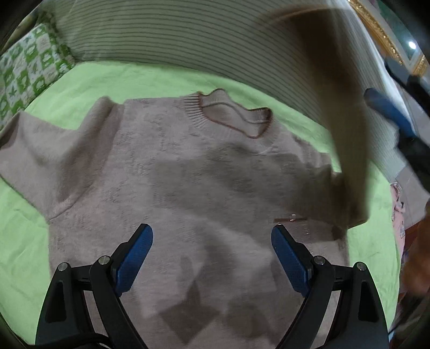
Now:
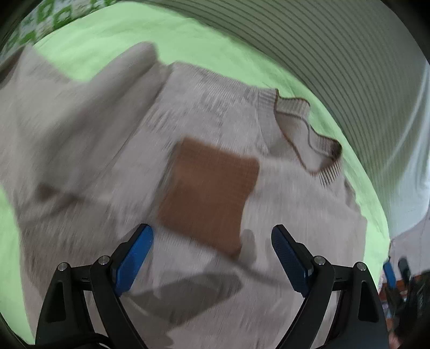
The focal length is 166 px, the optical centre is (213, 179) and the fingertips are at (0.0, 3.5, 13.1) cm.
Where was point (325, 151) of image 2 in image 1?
[259, 119]
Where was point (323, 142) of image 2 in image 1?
[255, 114]
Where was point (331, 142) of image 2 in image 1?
[261, 111]
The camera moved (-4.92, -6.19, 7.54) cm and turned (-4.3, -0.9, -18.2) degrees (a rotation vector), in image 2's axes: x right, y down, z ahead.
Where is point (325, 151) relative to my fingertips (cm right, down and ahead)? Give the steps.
Match in image 1: (259, 119)
Lens distortion: too large to triangulate
Depth ~ 19.8 cm
Right of the camera ~ 16.3 cm
Down from the camera ~ -4.1 cm
Offset = (right, down, depth) - fingertips = (16.3, -4.1, 19.8) - (0.0, 3.5, 13.1) = (16.3, -7.6, 6.7) cm
Between the fingers? no
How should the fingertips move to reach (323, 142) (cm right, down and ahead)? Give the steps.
Match in image 1: (255, 114)
Lens distortion: too large to triangulate
Depth ~ 19.7 cm
Right of the camera ~ 16.1 cm
Down from the camera ~ -5.3 cm
Offset = (right, down, depth) - fingertips = (16.1, -5.3, 19.7) - (0.0, 3.5, 13.1) = (16.1, -8.8, 6.6) cm
Between the fingers? no
